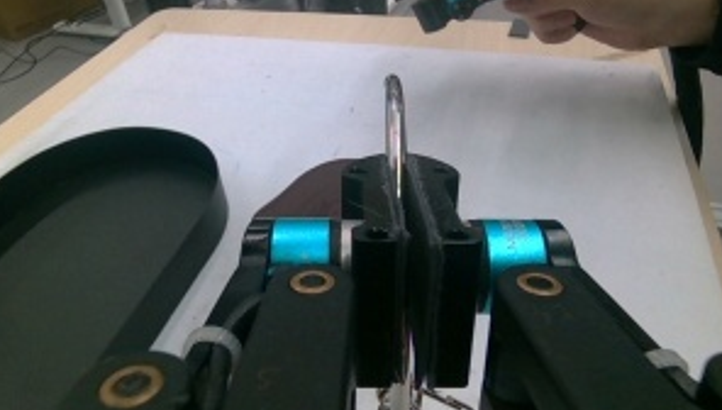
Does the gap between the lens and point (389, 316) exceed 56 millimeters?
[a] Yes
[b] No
[a]
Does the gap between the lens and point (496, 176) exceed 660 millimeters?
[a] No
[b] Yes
[a]
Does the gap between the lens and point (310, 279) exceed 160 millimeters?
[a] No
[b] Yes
[a]
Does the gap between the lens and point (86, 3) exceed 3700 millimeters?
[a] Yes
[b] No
[b]
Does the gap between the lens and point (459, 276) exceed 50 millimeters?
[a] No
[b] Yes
[b]
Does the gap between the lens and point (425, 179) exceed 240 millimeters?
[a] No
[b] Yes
[a]
